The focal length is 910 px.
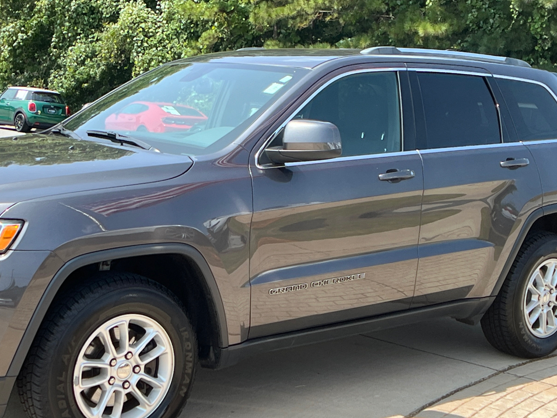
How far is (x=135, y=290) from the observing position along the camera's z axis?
3.91 m

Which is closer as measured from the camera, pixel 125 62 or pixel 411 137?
pixel 411 137

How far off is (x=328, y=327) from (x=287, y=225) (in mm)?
676

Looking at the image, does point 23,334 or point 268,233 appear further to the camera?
point 268,233

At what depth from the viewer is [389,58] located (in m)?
5.20

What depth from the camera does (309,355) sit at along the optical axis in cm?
575

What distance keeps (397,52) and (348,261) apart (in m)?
1.34

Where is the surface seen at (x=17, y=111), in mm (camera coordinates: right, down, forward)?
(-8269, -3106, 28379)

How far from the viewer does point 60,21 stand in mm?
32264

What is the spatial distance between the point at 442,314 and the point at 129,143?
211cm

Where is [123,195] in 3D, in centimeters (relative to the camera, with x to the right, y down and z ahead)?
(-67, -6, 392)

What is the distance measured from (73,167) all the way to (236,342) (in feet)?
3.79

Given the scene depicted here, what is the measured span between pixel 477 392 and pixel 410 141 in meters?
1.48

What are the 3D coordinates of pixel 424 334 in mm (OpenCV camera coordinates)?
(1031, 886, 6496)

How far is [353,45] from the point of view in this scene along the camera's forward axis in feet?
75.1

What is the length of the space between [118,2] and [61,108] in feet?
14.6

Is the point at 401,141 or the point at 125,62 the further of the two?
the point at 125,62

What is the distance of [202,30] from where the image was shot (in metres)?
27.4

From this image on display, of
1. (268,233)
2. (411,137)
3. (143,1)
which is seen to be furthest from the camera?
(143,1)

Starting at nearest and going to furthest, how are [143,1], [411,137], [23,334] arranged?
[23,334], [411,137], [143,1]

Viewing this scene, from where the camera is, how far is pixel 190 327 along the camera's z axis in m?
4.16

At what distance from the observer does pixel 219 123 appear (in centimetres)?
467

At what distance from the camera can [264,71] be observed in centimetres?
498
